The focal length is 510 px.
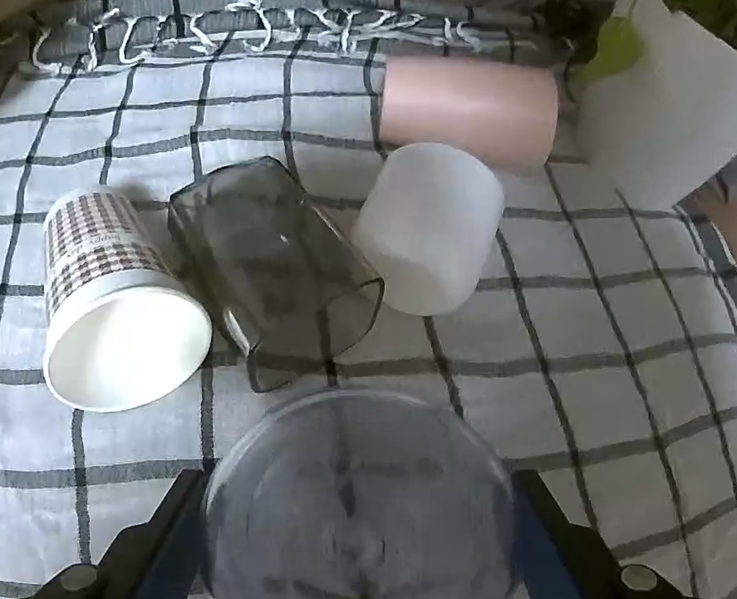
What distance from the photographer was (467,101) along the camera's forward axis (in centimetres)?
28.7

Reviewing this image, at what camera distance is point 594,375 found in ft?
0.85

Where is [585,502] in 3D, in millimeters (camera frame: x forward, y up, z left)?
(221, -98, -108)

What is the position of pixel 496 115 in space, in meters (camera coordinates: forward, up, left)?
(0.287, 0.112, -0.077)

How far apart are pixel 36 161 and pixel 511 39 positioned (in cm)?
39.8

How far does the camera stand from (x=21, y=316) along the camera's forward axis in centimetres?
22.4

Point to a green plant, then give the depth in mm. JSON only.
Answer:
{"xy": [671, 115], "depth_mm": 276}

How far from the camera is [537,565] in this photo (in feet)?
0.28

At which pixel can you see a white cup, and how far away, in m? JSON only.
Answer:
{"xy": [430, 228], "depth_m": 0.222}

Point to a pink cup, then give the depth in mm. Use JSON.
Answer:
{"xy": [468, 111], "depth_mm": 289}

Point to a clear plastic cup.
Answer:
(360, 531)

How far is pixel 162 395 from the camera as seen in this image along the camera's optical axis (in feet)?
0.70

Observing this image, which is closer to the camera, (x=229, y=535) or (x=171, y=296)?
(x=229, y=535)

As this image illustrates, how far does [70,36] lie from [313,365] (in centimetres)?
34.2

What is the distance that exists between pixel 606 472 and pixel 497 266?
0.13 m

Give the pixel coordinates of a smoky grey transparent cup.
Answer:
(272, 265)

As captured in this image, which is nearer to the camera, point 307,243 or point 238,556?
point 238,556

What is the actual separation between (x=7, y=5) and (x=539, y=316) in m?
0.47

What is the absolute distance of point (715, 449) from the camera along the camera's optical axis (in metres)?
0.25

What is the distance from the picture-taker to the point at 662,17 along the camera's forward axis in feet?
0.77

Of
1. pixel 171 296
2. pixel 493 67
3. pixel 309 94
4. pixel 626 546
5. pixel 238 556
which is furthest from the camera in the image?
pixel 309 94

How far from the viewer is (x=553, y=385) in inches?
9.96
